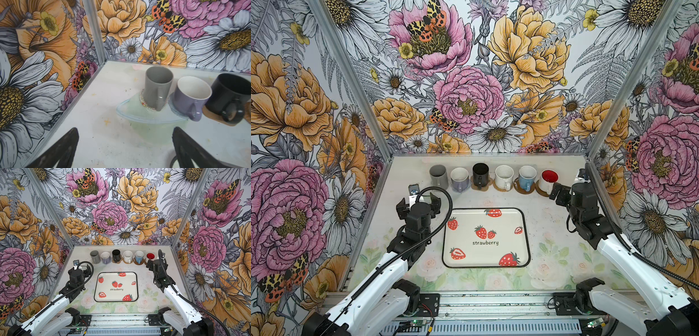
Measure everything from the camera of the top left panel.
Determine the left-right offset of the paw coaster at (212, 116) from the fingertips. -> 28.0 centimetres to the right
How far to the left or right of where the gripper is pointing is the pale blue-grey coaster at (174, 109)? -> 17.0 centimetres to the right
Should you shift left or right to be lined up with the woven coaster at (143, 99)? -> Right
